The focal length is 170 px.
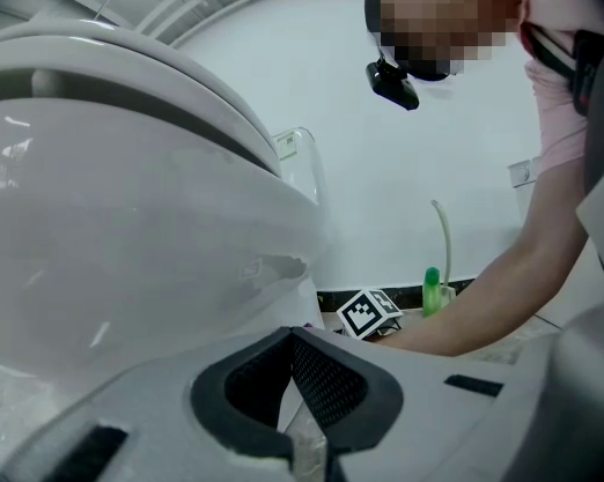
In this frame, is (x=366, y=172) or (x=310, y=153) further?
(x=366, y=172)

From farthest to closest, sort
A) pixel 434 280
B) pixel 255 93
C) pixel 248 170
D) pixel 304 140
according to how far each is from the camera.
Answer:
pixel 255 93 > pixel 304 140 > pixel 434 280 > pixel 248 170

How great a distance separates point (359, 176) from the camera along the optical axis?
679mm

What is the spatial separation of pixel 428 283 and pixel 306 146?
1.388ft

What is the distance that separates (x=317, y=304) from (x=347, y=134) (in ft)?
2.271

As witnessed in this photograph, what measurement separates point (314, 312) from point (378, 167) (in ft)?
1.991

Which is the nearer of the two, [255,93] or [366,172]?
[366,172]

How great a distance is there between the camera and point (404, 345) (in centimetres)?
22.1

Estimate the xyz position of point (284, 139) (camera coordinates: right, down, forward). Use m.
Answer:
(-0.044, -0.265, 0.413)

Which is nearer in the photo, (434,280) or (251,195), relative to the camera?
(251,195)

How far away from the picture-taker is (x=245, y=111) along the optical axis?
128 millimetres

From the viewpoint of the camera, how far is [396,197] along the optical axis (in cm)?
64.6

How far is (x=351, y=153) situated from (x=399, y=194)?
262 mm

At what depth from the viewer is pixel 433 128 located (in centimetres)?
58.3

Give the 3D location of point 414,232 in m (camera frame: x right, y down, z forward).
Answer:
(0.446, -0.032, 0.629)

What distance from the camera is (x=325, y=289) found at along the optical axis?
72.5 centimetres

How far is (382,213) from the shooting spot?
26.04 inches

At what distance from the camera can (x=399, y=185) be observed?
64.0cm

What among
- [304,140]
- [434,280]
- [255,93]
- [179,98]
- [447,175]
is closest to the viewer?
[179,98]

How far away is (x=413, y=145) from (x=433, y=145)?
9.1cm

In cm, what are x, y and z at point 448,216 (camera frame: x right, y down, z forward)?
(59.4, -9.8, 59.6)

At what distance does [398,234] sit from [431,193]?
218 mm

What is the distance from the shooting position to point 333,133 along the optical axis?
694 millimetres
